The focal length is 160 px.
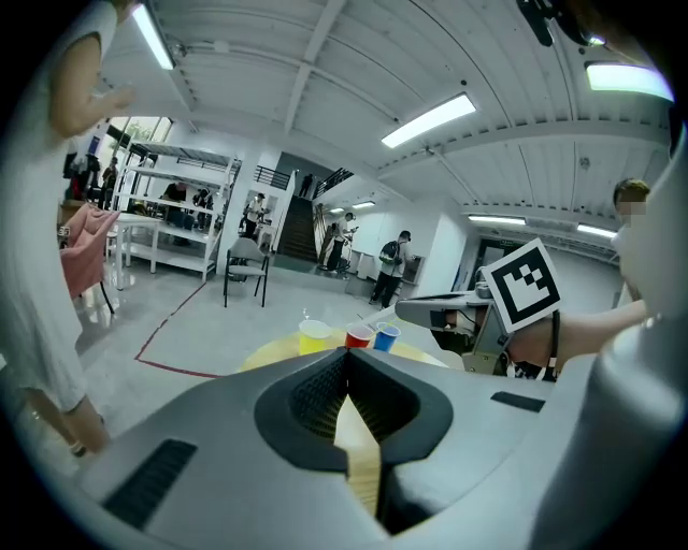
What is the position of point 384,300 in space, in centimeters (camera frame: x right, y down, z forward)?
(83.4, 60.2, 338.4)

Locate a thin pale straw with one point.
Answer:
(376, 332)

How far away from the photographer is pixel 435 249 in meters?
3.40

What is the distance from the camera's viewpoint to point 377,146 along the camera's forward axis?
249.5cm

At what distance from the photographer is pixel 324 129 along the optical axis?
7.626ft

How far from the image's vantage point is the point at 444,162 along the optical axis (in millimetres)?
2185

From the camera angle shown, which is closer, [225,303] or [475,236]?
[225,303]

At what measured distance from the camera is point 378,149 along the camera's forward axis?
2578 mm

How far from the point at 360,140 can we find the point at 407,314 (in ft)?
10.87

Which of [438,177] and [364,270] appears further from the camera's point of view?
[364,270]

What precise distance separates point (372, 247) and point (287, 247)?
2799 millimetres

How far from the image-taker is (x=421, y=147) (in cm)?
212.9

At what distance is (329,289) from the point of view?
367.7 cm

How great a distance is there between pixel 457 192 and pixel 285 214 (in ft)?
15.11

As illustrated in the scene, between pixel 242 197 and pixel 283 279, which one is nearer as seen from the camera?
pixel 242 197

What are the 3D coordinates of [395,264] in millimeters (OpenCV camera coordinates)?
(1025, -152, 3255)

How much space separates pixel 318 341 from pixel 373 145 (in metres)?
3.33

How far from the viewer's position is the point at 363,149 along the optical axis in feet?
8.90
